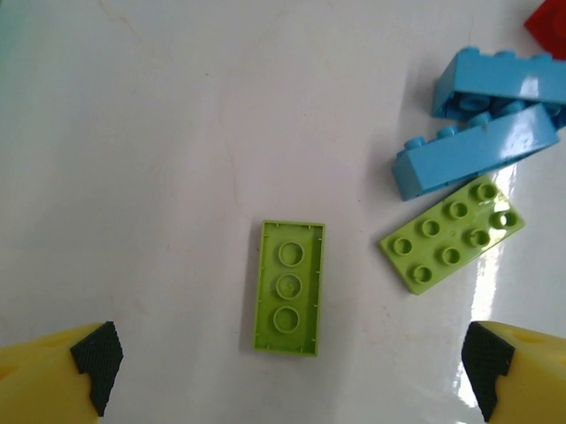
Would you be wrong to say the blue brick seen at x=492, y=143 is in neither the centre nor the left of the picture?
no
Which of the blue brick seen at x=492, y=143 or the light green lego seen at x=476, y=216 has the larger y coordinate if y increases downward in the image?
the light green lego
